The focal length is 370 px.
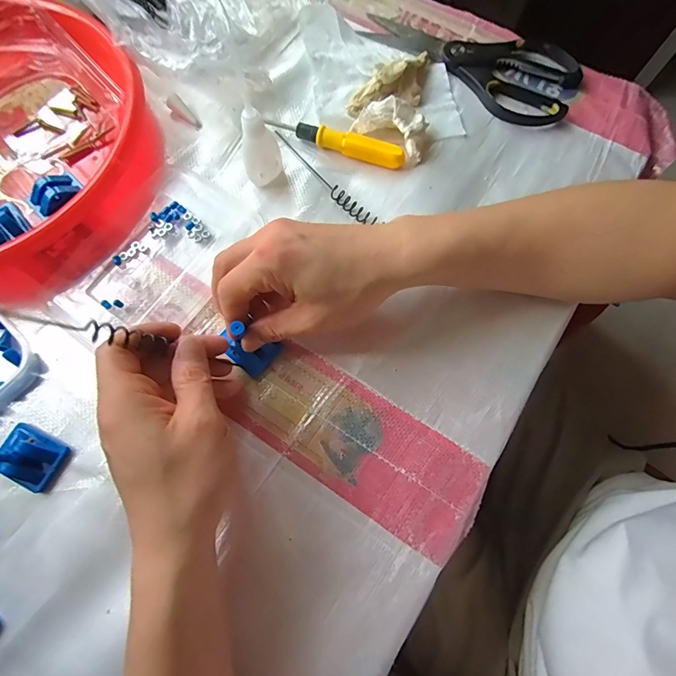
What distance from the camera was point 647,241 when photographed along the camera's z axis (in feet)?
0.785

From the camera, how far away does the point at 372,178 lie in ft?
1.100

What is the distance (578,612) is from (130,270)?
43.2cm

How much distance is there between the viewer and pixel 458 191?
327 millimetres

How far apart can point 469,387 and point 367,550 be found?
135 millimetres

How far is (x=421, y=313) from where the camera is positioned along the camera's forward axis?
289mm

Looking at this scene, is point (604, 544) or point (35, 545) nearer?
point (35, 545)

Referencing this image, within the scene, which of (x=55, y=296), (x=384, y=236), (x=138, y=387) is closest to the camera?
(x=138, y=387)

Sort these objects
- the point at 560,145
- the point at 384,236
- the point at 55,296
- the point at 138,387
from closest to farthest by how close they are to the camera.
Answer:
the point at 138,387 < the point at 384,236 < the point at 55,296 < the point at 560,145

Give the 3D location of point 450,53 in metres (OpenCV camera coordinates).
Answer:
(0.112, -0.283, 0.367)

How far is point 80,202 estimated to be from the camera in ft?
1.079

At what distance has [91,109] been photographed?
35.8cm

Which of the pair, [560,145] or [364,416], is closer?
[364,416]

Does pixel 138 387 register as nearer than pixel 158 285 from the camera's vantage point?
Yes

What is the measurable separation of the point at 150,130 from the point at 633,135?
46.1cm

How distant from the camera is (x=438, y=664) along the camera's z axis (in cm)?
36.1

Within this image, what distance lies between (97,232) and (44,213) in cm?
4.6

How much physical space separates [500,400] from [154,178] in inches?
13.90

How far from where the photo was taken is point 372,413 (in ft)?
0.889

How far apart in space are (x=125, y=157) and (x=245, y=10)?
0.605 ft

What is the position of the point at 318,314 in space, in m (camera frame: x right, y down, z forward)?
(-0.012, -0.015, 0.236)

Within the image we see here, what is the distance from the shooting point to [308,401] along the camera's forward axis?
10.86 inches

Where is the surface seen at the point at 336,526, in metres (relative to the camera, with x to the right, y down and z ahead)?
(-0.001, 0.128, 0.250)
